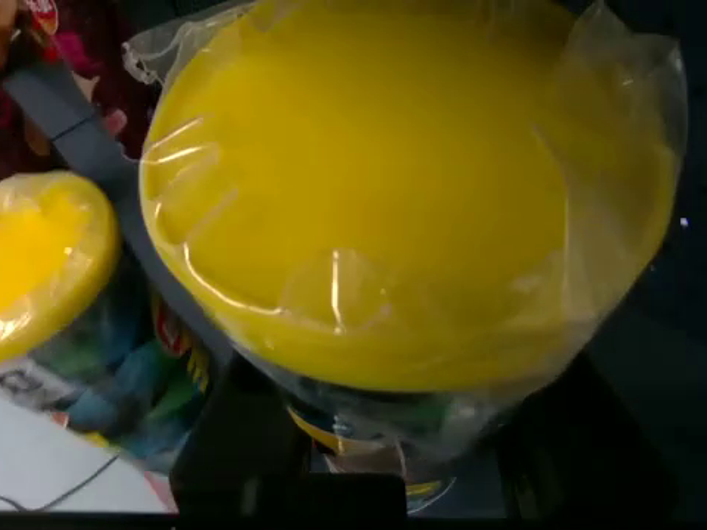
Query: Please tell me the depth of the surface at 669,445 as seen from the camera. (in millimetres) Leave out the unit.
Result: 287
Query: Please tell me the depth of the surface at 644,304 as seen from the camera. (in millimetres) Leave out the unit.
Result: 335
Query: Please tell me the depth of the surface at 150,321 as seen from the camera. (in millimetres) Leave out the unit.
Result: 162
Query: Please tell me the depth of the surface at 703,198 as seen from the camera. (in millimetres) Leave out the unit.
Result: 262
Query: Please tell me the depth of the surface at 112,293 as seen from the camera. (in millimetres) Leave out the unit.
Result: 139
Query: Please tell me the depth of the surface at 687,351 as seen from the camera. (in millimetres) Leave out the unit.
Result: 318
